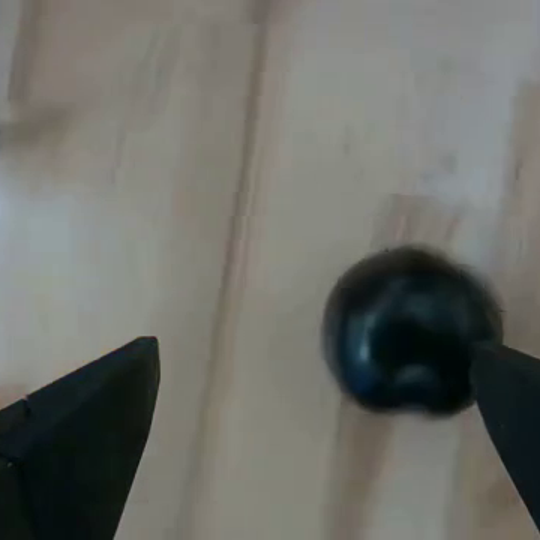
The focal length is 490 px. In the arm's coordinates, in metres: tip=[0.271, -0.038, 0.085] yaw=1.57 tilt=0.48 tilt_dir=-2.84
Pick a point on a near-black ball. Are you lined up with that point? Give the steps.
Near-black ball: at (413, 314)
Spot straight below the gripper: (327, 351)
Error right in the image ≈ 0.026 m
Error up in the image ≈ 0.011 m
Image right, in the arm's axes = (cos(yaw), sin(yaw)) = (cos(1.57), sin(1.57)) = (0.001, 1.000)
Image up, in the arm's axes = (-sin(yaw), cos(yaw)) = (-1.000, 0.001)
Move = error right × image right + error up × image up = 0.026 × (0.001, 1.000) + 0.011 × (-1.000, 0.001) = (-0.011, 0.026) m
Target = tip + move = (0.271, -0.038) + (-0.011, 0.026) = (0.260, -0.012) m
Length of the move = √((-0.011)² + 0.026²) = 0.028 m
Lined up (within 0.02 m)? 0.028 ≥ 0.02, so no
